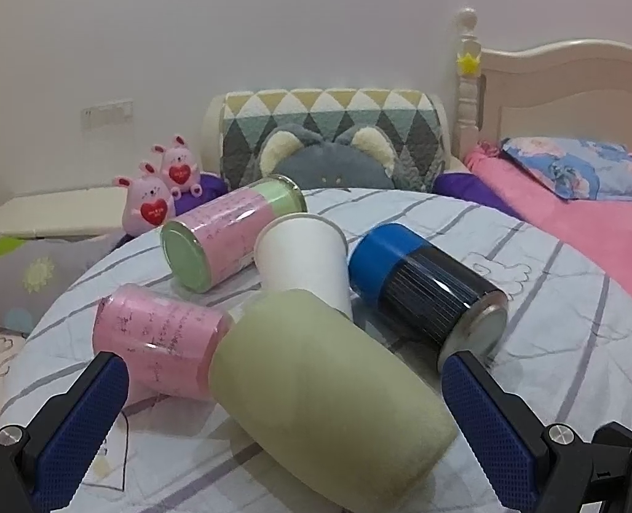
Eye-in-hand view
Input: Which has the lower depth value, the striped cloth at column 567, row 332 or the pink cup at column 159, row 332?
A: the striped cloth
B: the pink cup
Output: B
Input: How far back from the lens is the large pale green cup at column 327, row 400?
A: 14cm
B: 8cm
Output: A
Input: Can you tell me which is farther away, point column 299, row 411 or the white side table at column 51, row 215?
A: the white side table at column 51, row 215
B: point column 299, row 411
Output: A
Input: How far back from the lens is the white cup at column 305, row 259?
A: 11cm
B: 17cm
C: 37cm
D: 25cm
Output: D
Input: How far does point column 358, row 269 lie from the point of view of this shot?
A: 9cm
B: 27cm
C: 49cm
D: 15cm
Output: B
